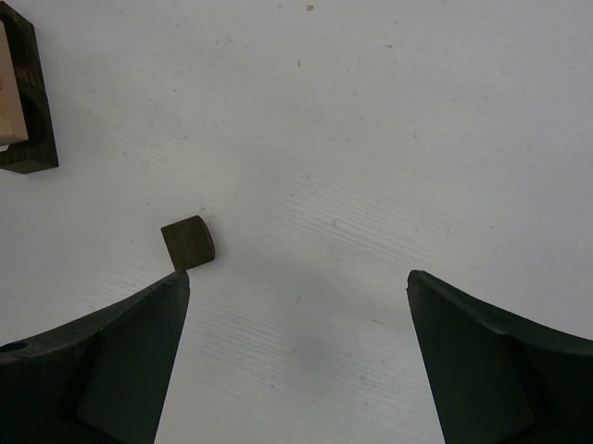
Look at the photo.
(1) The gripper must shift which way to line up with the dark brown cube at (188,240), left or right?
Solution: left
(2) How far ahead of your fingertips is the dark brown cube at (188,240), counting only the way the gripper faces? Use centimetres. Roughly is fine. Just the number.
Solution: 8
